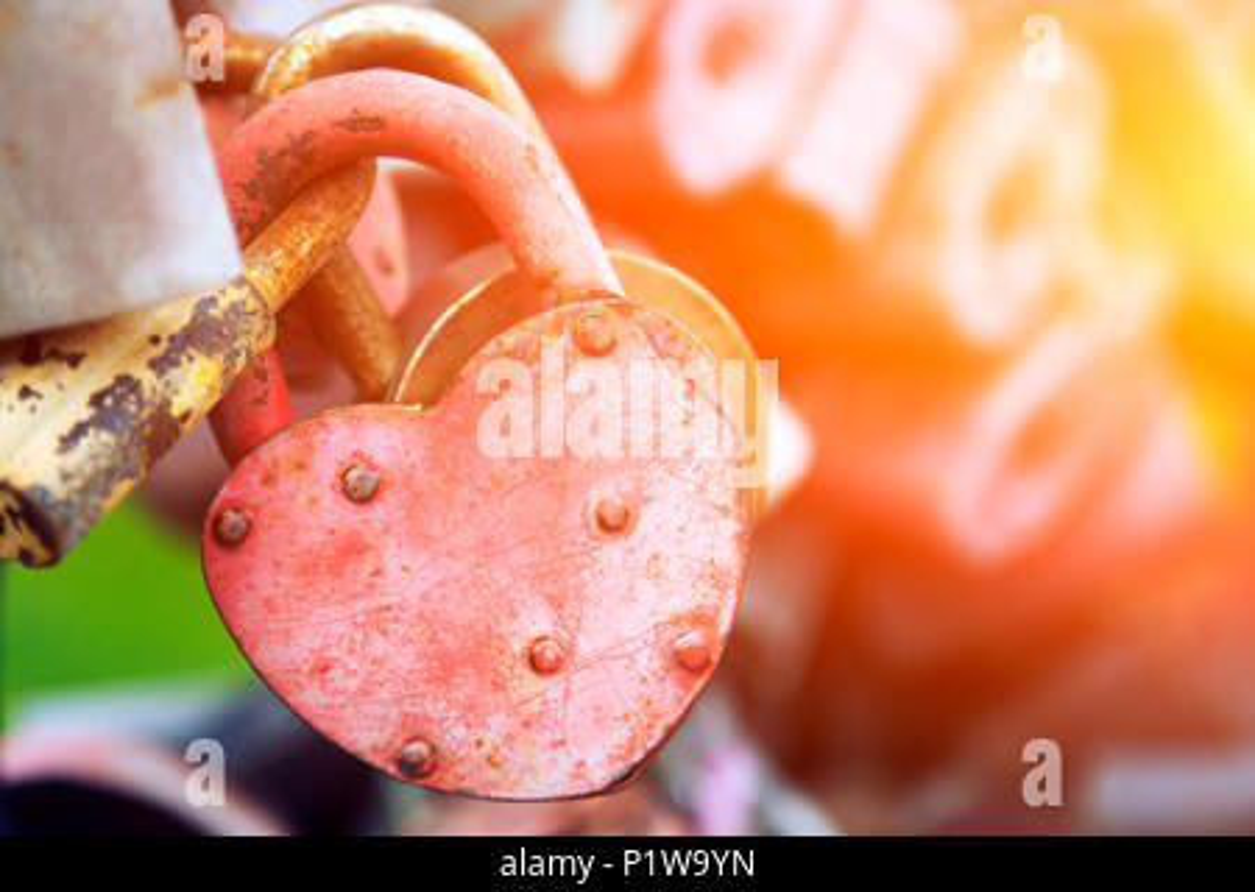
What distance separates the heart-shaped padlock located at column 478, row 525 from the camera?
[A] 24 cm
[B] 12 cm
A
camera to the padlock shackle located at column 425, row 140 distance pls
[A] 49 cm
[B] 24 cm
B
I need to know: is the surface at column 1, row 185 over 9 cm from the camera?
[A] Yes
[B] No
A
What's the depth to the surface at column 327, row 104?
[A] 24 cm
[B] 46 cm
A
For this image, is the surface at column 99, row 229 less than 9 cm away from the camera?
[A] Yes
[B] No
B
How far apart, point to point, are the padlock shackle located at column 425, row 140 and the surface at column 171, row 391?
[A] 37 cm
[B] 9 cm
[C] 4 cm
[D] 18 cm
C
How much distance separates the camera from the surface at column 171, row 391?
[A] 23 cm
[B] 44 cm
A
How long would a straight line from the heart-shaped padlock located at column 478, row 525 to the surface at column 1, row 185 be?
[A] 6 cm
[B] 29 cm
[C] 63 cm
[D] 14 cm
A
